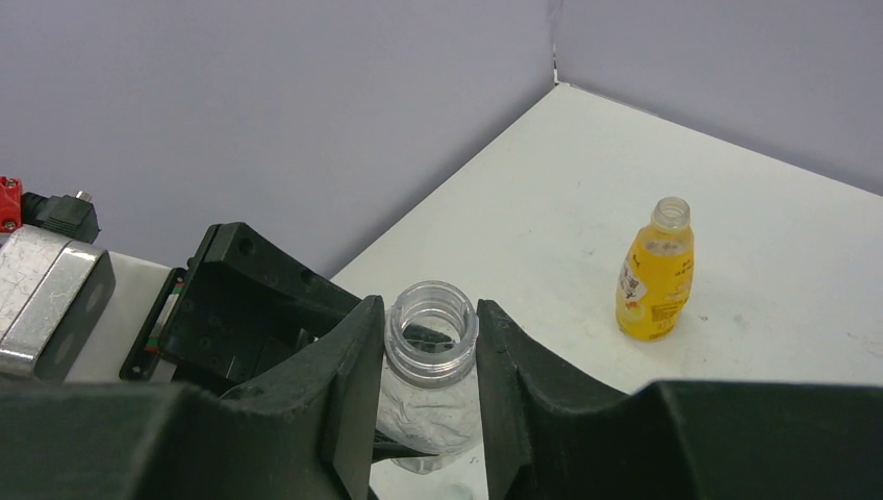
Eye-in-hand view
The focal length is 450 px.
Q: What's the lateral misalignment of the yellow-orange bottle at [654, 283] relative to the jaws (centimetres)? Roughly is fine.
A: 22 centimetres right
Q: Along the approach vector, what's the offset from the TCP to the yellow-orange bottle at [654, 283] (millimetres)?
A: 179 millimetres
